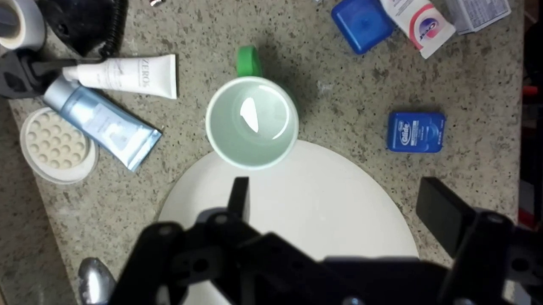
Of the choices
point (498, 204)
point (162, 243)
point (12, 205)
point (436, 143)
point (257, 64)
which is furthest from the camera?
point (12, 205)

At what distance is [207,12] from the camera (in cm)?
31.7

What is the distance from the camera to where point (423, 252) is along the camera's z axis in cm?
35.2

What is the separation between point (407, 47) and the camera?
0.303 metres

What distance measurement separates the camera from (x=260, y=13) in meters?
0.311

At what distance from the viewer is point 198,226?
118mm

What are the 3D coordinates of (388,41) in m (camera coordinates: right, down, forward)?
(0.114, -0.109, 0.304)

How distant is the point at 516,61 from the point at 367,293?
32.6 centimetres

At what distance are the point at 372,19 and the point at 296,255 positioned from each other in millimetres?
263

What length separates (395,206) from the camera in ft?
1.133

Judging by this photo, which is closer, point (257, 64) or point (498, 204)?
point (257, 64)

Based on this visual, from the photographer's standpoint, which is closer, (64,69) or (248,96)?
(248,96)

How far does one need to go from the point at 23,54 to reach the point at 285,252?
0.363 m

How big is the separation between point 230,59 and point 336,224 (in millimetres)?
219

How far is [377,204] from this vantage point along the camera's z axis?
34.8 cm

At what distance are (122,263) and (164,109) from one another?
0.212 m

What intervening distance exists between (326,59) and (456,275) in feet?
0.879

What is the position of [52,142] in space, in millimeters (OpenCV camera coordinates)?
(-248, -12, 356)

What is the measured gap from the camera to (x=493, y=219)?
11.3 cm

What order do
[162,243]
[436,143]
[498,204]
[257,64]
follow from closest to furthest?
[162,243]
[257,64]
[436,143]
[498,204]

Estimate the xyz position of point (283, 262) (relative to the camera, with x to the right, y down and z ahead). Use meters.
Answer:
(0.003, 0.030, 0.086)

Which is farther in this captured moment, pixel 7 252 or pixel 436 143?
pixel 7 252

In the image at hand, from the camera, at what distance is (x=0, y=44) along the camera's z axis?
34.5cm
